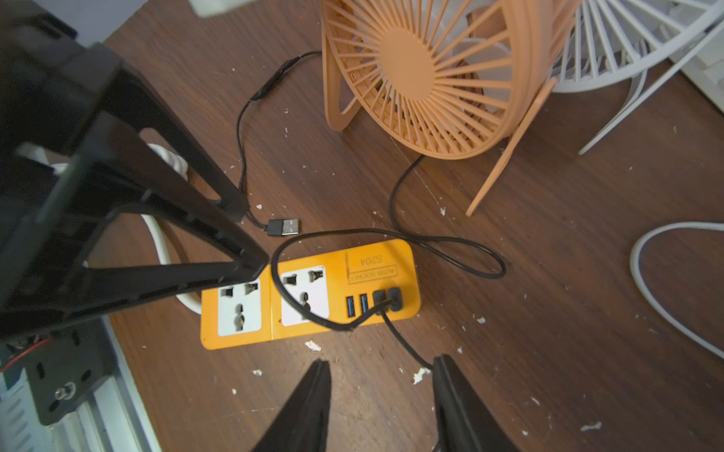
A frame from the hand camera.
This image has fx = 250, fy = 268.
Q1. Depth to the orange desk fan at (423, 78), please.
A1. 138 mm

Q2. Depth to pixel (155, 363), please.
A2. 222 mm

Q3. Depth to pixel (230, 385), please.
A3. 204 mm

